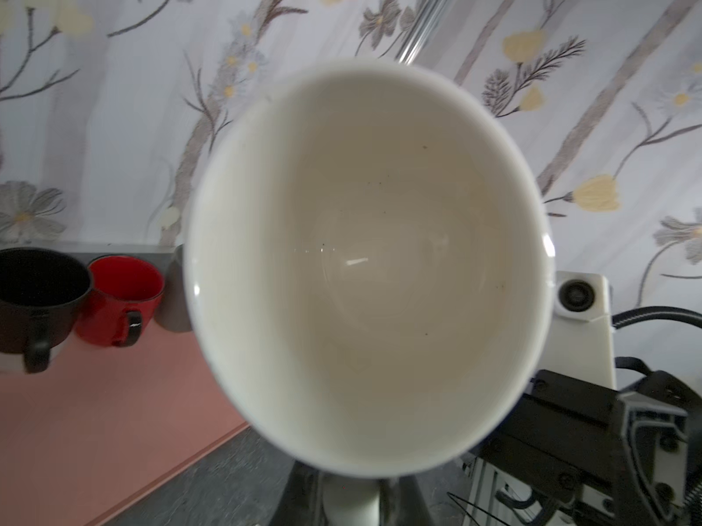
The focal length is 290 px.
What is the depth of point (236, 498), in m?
0.353
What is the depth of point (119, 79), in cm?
43.0
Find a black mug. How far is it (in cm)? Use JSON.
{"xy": [32, 286], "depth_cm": 33.0}
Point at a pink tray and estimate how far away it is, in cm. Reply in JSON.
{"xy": [50, 448], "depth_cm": 29.2}
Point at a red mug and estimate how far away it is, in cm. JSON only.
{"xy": [134, 272], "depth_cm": 42.1}
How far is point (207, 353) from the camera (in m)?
0.062
